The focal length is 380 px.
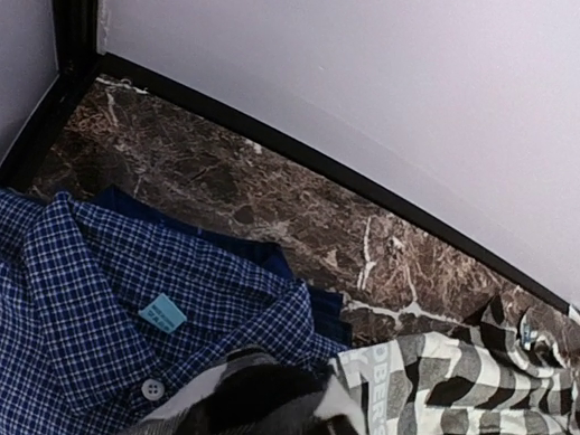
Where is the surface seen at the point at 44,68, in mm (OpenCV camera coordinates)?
(-217, -134, 275)

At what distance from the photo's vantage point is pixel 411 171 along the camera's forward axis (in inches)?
14.43

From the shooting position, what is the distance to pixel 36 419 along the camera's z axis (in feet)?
0.497

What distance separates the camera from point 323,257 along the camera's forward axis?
330 mm

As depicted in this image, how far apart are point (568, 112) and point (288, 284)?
25.2cm

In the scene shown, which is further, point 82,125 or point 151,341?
point 82,125

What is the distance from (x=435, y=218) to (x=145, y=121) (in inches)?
12.78

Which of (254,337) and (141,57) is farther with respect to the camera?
(141,57)

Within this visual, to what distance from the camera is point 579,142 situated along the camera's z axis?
260mm

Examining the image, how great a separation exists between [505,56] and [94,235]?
0.945 feet

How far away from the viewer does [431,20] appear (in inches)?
8.58

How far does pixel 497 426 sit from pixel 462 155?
30.7 centimetres

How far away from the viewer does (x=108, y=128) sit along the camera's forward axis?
0.918 feet

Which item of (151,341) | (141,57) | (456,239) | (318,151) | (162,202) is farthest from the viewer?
(456,239)

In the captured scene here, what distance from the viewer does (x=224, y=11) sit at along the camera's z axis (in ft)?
0.830

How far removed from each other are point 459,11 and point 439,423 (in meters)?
0.351

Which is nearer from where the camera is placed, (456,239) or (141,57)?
(141,57)

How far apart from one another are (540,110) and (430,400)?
26.6 cm

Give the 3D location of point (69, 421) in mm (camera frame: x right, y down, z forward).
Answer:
(-113, 108, 159)

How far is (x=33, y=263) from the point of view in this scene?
17.0 cm

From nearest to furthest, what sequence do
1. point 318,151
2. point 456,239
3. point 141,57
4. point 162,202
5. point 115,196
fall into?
point 115,196 → point 162,202 → point 141,57 → point 318,151 → point 456,239

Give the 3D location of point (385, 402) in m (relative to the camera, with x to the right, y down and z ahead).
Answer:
(0.074, 0.138, 0.261)

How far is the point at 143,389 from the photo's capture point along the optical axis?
0.589 feet
